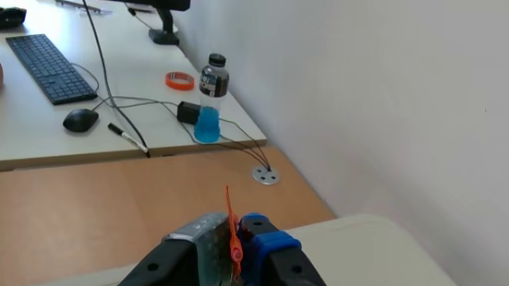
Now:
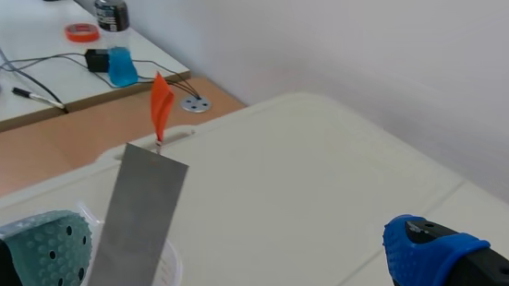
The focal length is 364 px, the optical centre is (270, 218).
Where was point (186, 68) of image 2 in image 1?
[263, 136]
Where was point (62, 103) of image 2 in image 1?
[146, 147]
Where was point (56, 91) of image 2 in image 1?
[144, 135]
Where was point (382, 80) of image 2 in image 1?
[454, 215]
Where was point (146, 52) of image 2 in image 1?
[232, 112]
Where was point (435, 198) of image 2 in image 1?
out of view
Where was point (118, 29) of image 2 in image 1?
[216, 95]
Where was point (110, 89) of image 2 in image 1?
[191, 142]
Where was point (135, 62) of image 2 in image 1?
[220, 121]
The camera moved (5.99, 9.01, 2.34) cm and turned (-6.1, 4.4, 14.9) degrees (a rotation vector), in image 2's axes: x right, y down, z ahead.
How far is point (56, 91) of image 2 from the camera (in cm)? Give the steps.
In image 1: (144, 135)
Lens distortion: small
Without the rotation = (144, 135) rotated by (6.1, -4.4, -14.9) degrees = (85, 132)
Disparity in y = 132 - 91 = 41 px
Pixels from centre = 132 - 218 = -86 px
Depth = (focal length × move down - pixels from centre × move ahead) / disparity = (364 × 9.01 - (-86) × 2.34) / 41 = (3279.64 - (-201.24)) / 41 = 3480.88 / 41 = 84.9 cm
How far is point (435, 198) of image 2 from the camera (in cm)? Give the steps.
In image 1: out of view, so can't triangulate
Depth by eye ≈ 42.7 cm
